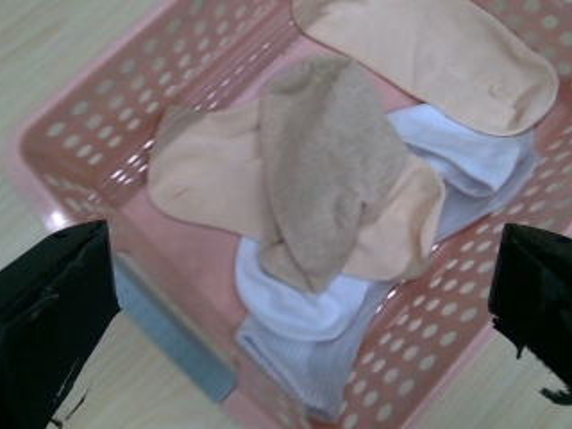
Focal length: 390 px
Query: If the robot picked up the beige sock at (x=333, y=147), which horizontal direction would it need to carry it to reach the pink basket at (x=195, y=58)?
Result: left
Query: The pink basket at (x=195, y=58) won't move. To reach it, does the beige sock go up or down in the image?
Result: up
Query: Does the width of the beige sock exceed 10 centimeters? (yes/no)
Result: no
